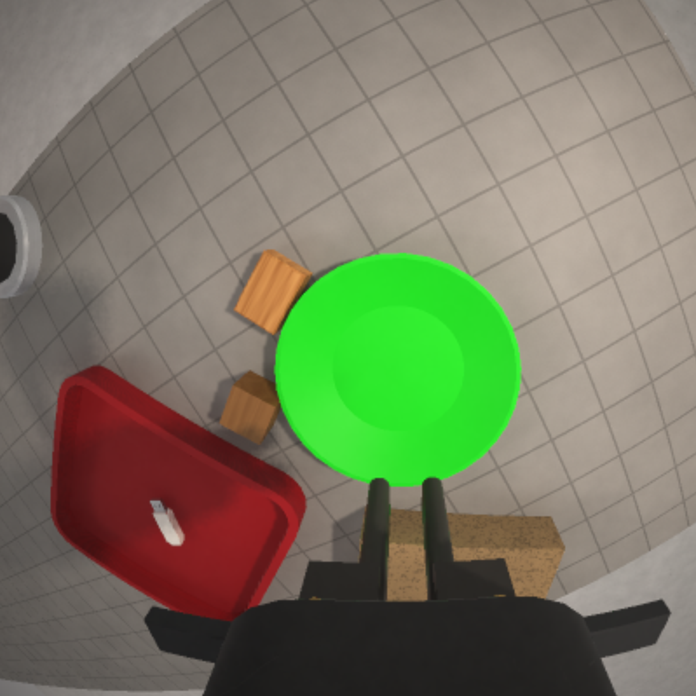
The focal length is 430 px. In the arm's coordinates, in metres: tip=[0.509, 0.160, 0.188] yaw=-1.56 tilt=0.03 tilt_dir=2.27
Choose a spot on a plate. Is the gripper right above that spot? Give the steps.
Plate: at (398, 368)
Going straight down, the gripper lands at: (409, 369)
Gap right in the picture ≈ -0.007 m
Gap up in the picture ≈ 0.000 m
Picture right, in the arm's axes = (cos(yaw), sin(yaw)) = (cos(-1.56), sin(-1.56)) = (0.011, -1.000)
Picture up, in the arm's axes = (-sin(yaw), cos(yaw)) = (1.000, 0.011)
Move = gap right * picture right + gap up * picture up = -0.007 * (0.011, -1.000) + 0.000 * (1.000, 0.011) = (0.000, 0.007) m
New position = tip + move = (0.509, 0.160) + (0.000, 0.007) = (0.509, 0.167) m
Length of the move = sqrt(0.000^2 + 0.007^2) = 0.007 m
Lined up (within 0.02 m)? 0.007 < 0.02, so yes
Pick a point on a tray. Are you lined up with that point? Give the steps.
Tray: at (201, 499)
Going straight down, the gripper lands at: (409, 369)
Gap right in the picture ≈ -0.173 m
Gap up in the picture ≈ -0.115 m
Picture right, in the arm's axes = (cos(yaw), sin(yaw)) = (cos(-1.56), sin(-1.56)) = (0.011, -1.000)
Picture up, in the arm's axes = (-sin(yaw), cos(yaw)) = (1.000, 0.011)
Move = gap right * picture right + gap up * picture up = -0.173 * (0.011, -1.000) + (-0.115) * (1.000, 0.011) = (-0.117, 0.172) m
New position = tip + move = (0.509, 0.160) + (-0.117, 0.172) = (0.392, 0.332) m
Length of the move = sqrt((-0.117)^2 + 0.172^2) = 0.208 m
Lined up (within 0.02 m)? 0.208 >= 0.02, so no
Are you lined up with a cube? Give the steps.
Cube: at (252, 407)
Going straight down, the gripper lands at: (409, 369)
Gap right in the picture ≈ -0.100 m
Gap up in the picture ≈ -0.017 m
Picture right, in the arm's axes = (cos(yaw), sin(yaw)) = (cos(-1.56), sin(-1.56)) = (0.011, -1.000)
Picture up, in the arm's axes = (-sin(yaw), cos(yaw)) = (1.000, 0.011)
Move = gap right * picture right + gap up * picture up = -0.100 * (0.011, -1.000) + (-0.017) * (1.000, 0.011) = (-0.018, 0.100) m
New position = tip + move = (0.509, 0.160) + (-0.018, 0.100) = (0.491, 0.260) m
Length of the move = sqrt((-0.018)^2 + 0.100^2) = 0.102 m
Lined up (within 0.02 m)? 0.102 >= 0.02, so no
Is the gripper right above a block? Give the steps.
Block: at (272, 290)
Going straight down, the gripper lands at: (409, 369)
Gap right in the picture ≈ -0.082 m
Gap up in the picture ≈ 0.056 m
Picture right, in the arm's axes = (cos(yaw), sin(yaw)) = (cos(-1.56), sin(-1.56)) = (0.011, -1.000)
Picture up, in the arm's axes = (-sin(yaw), cos(yaw)) = (1.000, 0.011)
Move = gap right * picture right + gap up * picture up = -0.082 * (0.011, -1.000) + 0.056 * (1.000, 0.011) = (0.055, 0.083) m
New position = tip + move = (0.509, 0.160) + (0.055, 0.083) = (0.564, 0.243) m
Length of the move = sqrt(0.055^2 + 0.083^2) = 0.100 m
Lined up (within 0.02 m)? 0.100 >= 0.02, so no
